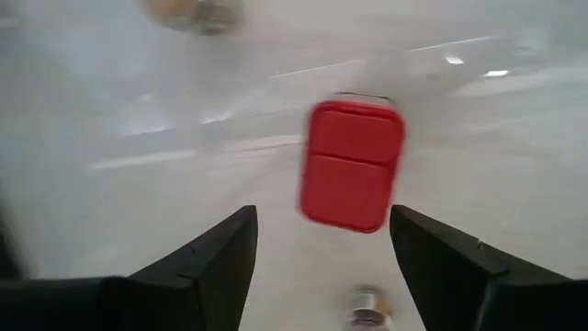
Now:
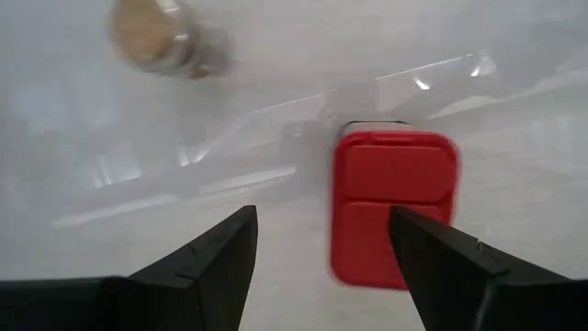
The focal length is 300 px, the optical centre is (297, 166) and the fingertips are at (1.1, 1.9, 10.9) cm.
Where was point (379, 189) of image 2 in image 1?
[341, 147]
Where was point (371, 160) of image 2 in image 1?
[337, 123]
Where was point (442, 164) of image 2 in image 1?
[390, 133]
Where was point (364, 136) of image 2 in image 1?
[333, 104]
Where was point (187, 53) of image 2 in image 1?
[200, 11]
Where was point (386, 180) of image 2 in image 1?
[347, 141]
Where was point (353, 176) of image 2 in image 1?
[321, 136]
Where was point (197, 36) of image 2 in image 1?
out of view
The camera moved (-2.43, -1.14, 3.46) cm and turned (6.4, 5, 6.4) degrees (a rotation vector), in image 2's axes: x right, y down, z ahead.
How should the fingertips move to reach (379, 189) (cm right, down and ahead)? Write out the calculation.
Same point in image 1: (341, 147)
Lens distortion: small
With the camera's turn undone = (341, 147) rotated by (-6.4, -5, -6.4) degrees = (314, 177)
Parallax in x = 314 − 379 = -65 px
Pixels from centre = 314 − 297 = 17 px
Depth = (focal length × move right − pixels from centre × move ahead) / parallax = (300 × (-2.43) − 17 × 3.46) / (-65) = (-729 − 58.82) / (-65) = -787.82 / (-65) = 12.1 cm
Right of the camera = (x − centre x) × depth / focal length = (379 − 297) × 12.1 / 300 = 3.3 cm
Down from the camera = (y − centre y) × depth / focal length = (189 − 166) × 12.1 / 300 = 0.9 cm
From the fingertips = (right, down, depth) − fingertips = (3.3, 0.9, 12.1) − (1.1, 1.9, 10.9) = (2.2, -1.0, 1.2) cm
Between the fingers? maybe
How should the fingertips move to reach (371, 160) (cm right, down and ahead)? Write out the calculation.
Same point in image 1: (337, 123)
Lens distortion: small
With the camera's turn undone = (337, 123) rotated by (-6.4, -5, -6.4) degrees = (307, 154)
Parallax in x = 307 − 371 = -64 px
Pixels from centre = 307 − 297 = 10 px
Depth = (focal length × move right − pixels from centre × move ahead) / parallax = (300 × (-2.43) − 10 × 3.46) / (-64) = (-729 − 34.6) / (-64) = -763.6 / (-64) = 11.9 cm
Right of the camera = (x − centre x) × depth / focal length = (371 − 297) × 11.9 / 300 = 2.9 cm
Down from the camera = (y − centre y) × depth / focal length = (160 − 166) × 11.9 / 300 = -0.2 cm
From the fingertips = (right, down, depth) − fingertips = (2.9, -0.2, 11.9) − (1.1, 1.9, 10.9) = (1.8, -2.1, 1.0) cm
Between the fingers? no
